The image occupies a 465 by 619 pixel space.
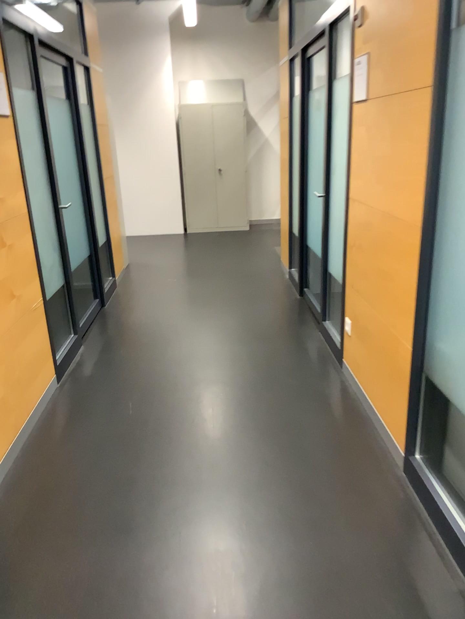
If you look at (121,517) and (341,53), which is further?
(341,53)

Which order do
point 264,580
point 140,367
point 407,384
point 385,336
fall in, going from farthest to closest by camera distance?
1. point 140,367
2. point 385,336
3. point 407,384
4. point 264,580

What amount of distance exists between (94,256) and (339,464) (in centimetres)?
297

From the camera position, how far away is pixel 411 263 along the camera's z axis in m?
2.06

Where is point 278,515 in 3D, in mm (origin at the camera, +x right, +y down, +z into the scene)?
(188, 848, 2045)

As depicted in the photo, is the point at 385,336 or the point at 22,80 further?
the point at 22,80

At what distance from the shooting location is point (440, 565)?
5.82 ft

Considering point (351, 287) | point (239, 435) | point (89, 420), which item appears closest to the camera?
point (239, 435)

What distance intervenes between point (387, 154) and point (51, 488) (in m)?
2.07

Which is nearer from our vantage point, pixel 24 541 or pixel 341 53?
pixel 24 541

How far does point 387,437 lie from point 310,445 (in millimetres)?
368

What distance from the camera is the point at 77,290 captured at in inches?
155

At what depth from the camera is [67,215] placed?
11.9 feet

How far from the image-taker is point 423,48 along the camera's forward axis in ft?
6.03

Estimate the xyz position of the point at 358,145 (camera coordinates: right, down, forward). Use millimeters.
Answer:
(655, -815, 2648)

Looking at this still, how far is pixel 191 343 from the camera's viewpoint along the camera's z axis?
376cm

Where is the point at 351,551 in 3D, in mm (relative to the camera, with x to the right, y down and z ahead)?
(432, 899, 1851)

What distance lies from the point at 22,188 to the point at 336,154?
1.92 m

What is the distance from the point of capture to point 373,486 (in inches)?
86.1

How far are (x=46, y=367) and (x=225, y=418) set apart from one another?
3.42 ft

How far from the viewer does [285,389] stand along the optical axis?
3051mm

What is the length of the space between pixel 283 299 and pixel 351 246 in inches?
69.4

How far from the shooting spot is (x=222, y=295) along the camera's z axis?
15.8ft
